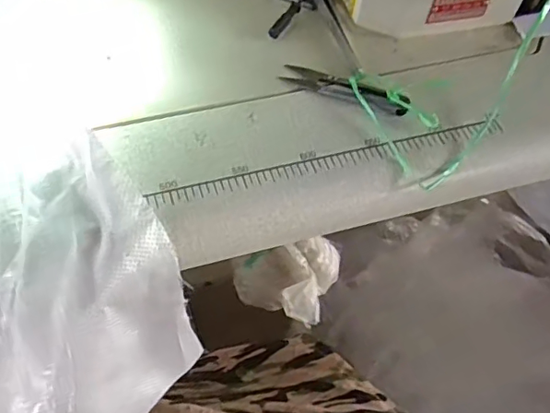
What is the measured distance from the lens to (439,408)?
2.317 feet

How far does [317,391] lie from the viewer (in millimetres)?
513

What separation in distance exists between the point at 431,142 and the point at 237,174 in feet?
0.47

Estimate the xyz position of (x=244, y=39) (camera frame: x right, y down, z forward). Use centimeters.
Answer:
(-2.5, -13.6, 44.1)

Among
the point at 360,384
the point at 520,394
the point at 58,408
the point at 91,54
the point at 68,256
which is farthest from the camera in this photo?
the point at 520,394

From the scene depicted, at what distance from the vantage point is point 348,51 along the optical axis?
0.44 meters

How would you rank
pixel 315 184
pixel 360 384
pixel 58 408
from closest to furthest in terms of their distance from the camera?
pixel 58 408, pixel 315 184, pixel 360 384

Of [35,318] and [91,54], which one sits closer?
[35,318]

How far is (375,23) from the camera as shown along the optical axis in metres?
0.45

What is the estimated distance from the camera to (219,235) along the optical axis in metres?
0.36

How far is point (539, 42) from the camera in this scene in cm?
45.2

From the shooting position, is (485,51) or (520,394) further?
(520,394)

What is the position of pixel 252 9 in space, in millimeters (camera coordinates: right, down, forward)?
(-19, -165, 456)

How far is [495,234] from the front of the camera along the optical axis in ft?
2.58

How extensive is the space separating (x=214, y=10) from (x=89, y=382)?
0.30 m

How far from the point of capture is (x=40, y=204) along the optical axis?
0.34m

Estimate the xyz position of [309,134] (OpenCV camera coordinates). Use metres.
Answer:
(0.024, -0.052, 0.391)

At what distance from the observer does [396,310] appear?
2.446 ft

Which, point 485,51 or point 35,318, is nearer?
point 35,318

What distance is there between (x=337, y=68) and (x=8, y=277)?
27.8 cm

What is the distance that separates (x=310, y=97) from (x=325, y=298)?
54.4cm

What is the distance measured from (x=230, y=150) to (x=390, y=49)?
0.17 meters

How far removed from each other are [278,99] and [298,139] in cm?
4.1
